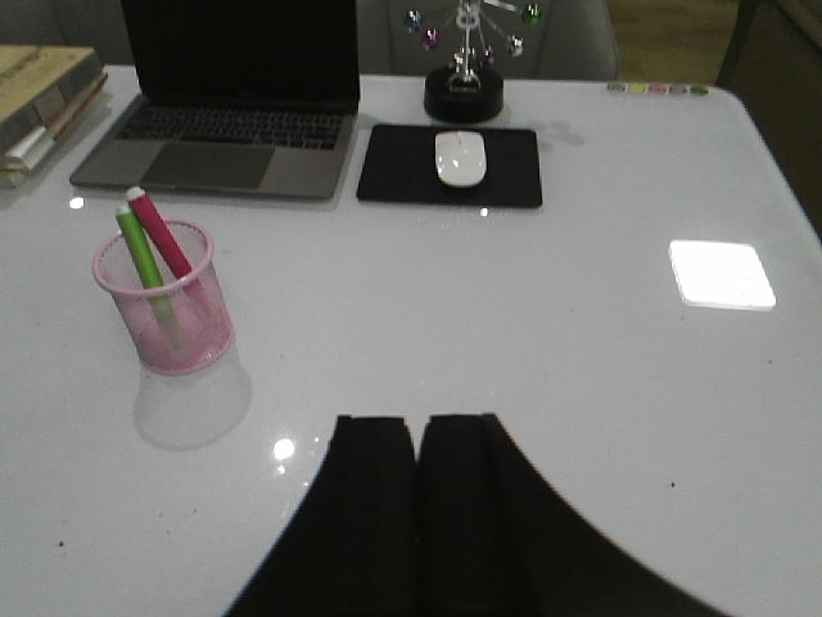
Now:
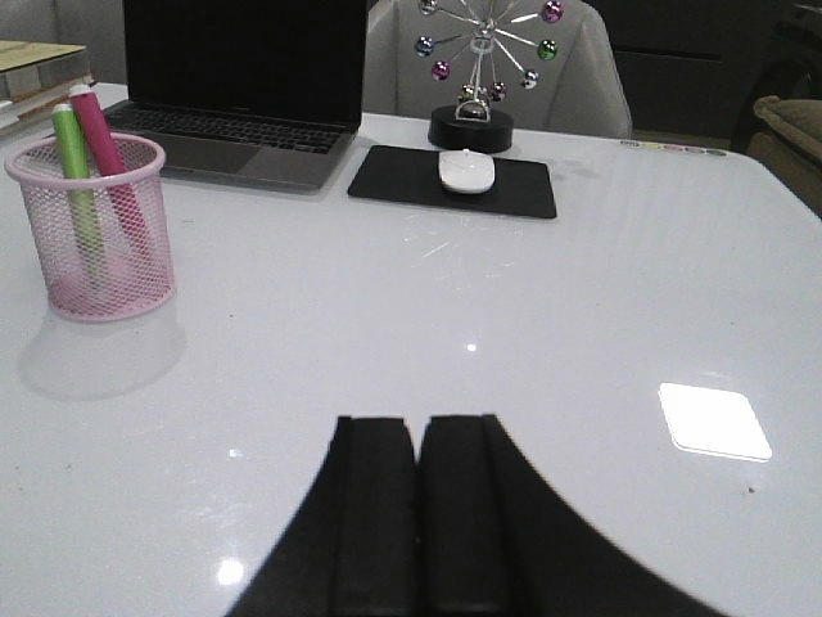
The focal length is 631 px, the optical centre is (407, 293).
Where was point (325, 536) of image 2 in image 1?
on the gripper
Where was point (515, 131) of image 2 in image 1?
[506, 85]
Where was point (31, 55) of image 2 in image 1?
[49, 71]
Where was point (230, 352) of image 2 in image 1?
[287, 392]
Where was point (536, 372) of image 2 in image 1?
[522, 385]
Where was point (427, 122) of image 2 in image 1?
[421, 84]
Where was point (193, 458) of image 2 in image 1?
[277, 492]
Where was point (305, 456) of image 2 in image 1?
hidden
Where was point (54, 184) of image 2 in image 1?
[139, 294]
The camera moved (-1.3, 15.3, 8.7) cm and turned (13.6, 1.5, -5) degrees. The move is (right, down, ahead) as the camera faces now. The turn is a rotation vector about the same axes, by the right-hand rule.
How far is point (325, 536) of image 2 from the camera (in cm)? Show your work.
Match in image 1: it moves with the camera, so can't triangulate
Estimated depth ≈ 8.0 cm
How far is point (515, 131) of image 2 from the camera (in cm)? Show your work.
Match in image 1: (506, 85)
Lens distortion: small
With the camera's turn undone = (506, 85) rotated by (-13.6, -1.5, 5) degrees = (495, 250)
Parallax in y = 250 - 131 = 119 px
Pixels from centre = 250 - 293 = -43 px
Depth = (focal length * move down - pixels from centre * move ahead) / parallax = (631 * 15.3 - (-43) * 8.7) / 119 = (9654.3 - (-374.1)) / 119 = 10028.4 / 119 = 84.3 cm
